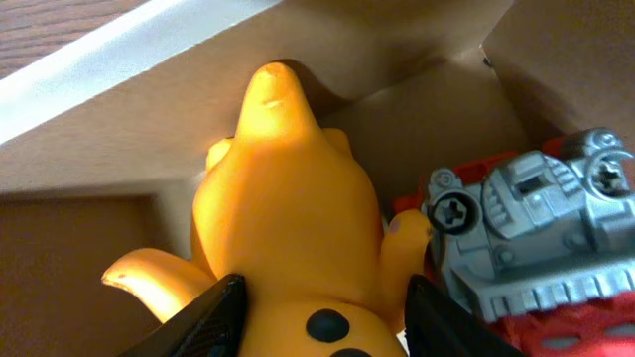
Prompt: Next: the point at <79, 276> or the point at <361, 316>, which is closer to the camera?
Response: point at <361, 316>

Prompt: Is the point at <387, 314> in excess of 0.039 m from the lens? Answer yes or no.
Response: yes

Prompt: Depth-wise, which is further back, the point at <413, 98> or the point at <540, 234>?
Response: point at <413, 98>

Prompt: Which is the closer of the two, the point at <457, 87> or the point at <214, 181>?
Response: point at <214, 181>

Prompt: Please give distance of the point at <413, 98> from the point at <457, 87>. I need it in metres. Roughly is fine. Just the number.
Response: 0.02

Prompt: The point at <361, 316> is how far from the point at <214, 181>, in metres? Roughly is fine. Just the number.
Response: 0.06

